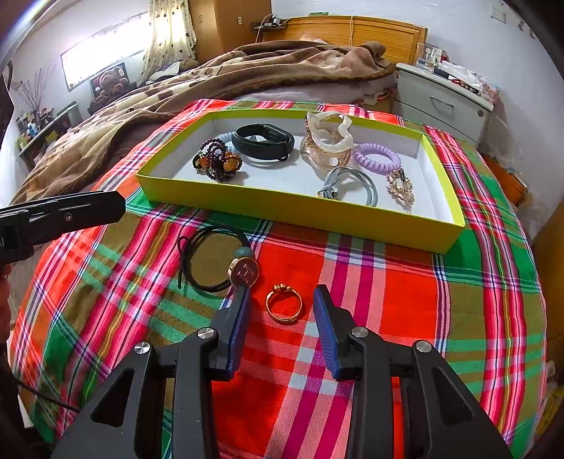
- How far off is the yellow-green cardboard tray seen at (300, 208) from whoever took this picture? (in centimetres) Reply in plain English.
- Along the camera's viewing axis, the yellow-green cardboard tray seen at (300, 208) is 14.2 centimetres out.
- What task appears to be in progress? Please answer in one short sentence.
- The small accessories appear to be being gathered from the plaid cloth into the tray.
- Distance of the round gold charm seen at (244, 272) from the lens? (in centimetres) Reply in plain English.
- The round gold charm seen at (244, 272) has a depth from the camera of 13.0 centimetres.
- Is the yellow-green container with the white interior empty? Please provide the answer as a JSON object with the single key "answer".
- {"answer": "no"}
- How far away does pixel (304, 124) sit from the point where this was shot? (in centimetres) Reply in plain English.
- The camera sees pixel (304, 124) at a depth of 23.5 centimetres.
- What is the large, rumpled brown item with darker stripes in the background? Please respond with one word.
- Blanket
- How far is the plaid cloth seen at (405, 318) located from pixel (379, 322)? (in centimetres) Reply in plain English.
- The real-world distance between the plaid cloth seen at (405, 318) and pixel (379, 322) is approximately 1.9 centimetres.
